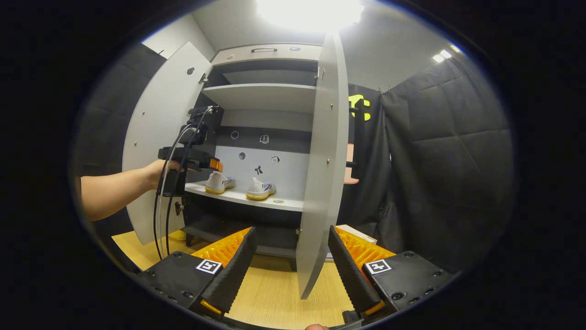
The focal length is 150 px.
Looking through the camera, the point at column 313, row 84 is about sixty centimetres away.
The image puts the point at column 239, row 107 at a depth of sixty-four centimetres.
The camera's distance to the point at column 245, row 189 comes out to fifty-nine centimetres.
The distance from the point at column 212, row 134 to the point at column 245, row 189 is thirty-five centimetres.
